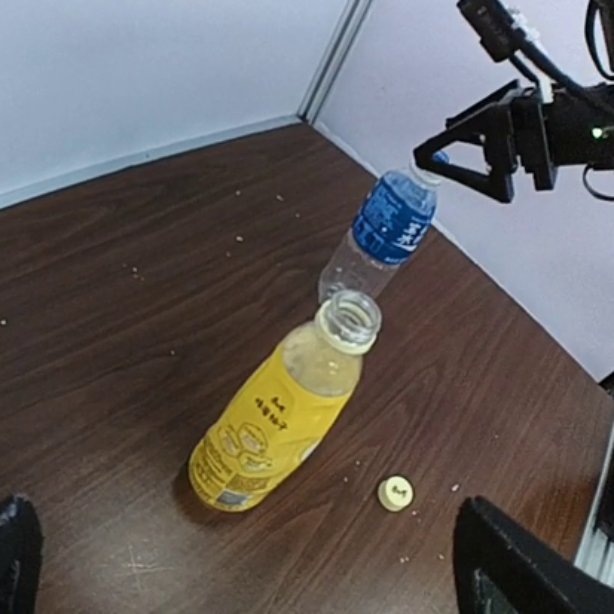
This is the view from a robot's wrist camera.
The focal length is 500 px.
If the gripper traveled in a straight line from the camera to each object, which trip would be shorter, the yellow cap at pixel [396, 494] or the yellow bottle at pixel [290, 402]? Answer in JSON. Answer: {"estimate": "the yellow bottle"}
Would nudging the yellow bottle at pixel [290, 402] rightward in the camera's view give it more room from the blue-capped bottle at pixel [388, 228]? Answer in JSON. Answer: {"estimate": "no"}
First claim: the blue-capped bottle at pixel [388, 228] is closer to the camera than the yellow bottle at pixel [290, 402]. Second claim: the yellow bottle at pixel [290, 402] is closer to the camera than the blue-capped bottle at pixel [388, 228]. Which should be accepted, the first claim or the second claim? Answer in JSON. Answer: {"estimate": "the second claim"}
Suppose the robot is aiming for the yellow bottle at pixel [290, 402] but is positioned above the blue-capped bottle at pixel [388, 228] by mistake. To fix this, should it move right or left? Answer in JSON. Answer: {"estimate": "left"}
